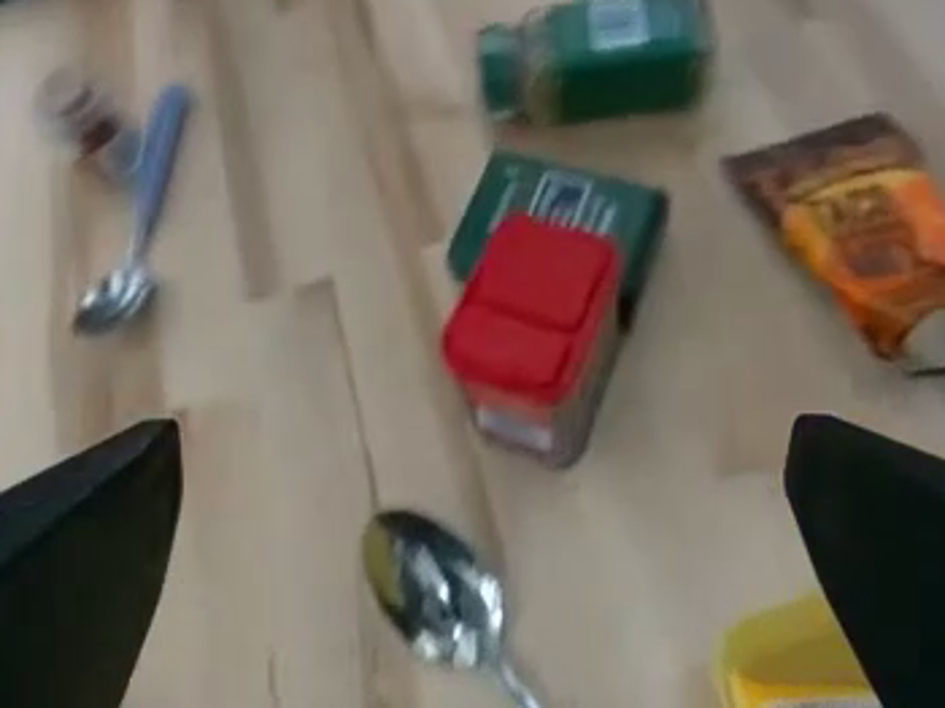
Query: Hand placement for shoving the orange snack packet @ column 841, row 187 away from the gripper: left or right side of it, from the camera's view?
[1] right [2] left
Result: [2]
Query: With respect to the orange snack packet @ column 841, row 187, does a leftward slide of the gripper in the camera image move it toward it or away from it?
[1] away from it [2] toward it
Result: [1]
